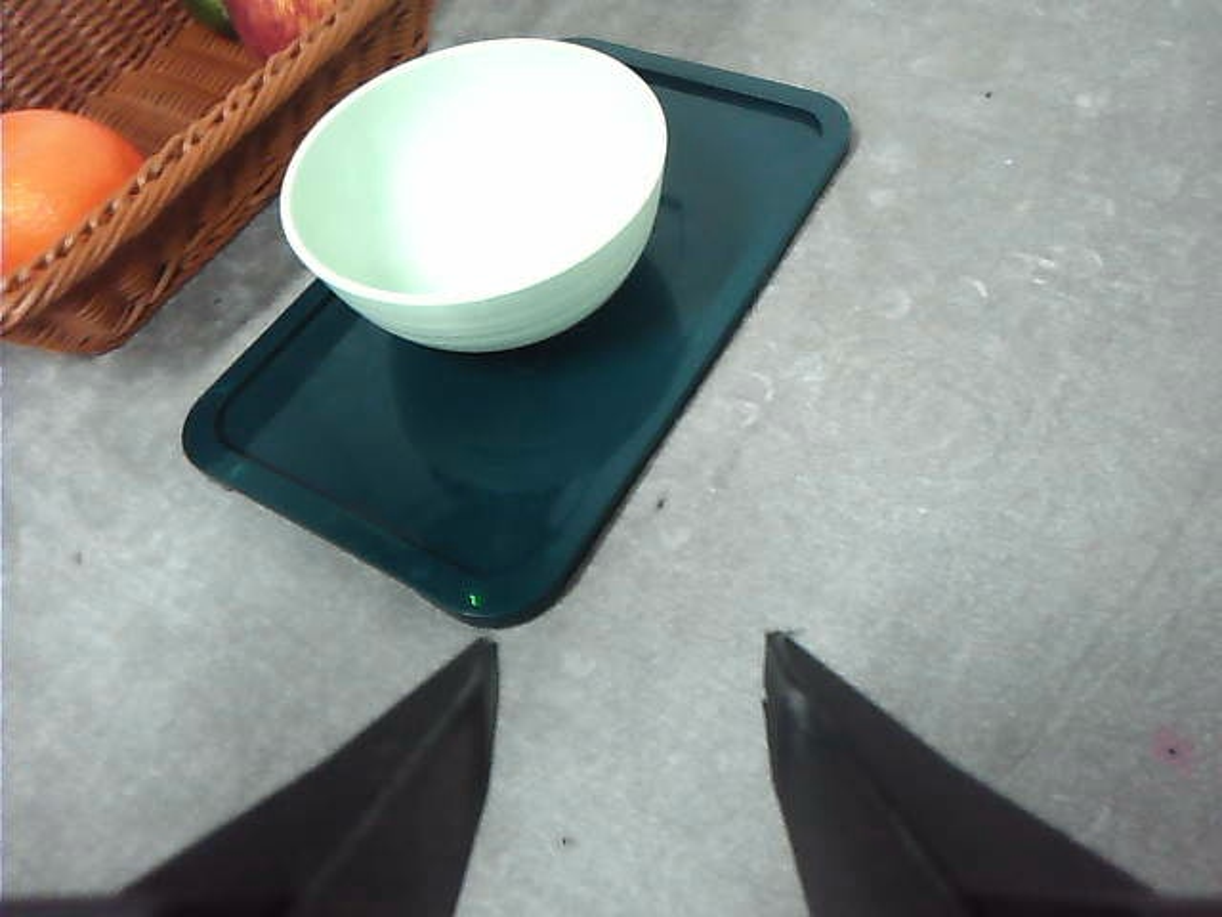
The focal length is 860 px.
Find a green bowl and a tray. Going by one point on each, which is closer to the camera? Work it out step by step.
Green bowl: pixel (468, 199), depth ≈ 34.8 cm
Tray: pixel (468, 472), depth ≈ 29.8 cm
Compare the depths: 29.8 < 34.8
Closer to the camera: tray
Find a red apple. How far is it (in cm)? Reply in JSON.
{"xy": [270, 29], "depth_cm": 37.8}
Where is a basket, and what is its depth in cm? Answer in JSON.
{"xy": [218, 115], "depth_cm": 32.6}
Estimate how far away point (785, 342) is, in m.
0.316
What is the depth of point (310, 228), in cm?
29.6
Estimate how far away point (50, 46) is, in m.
0.413
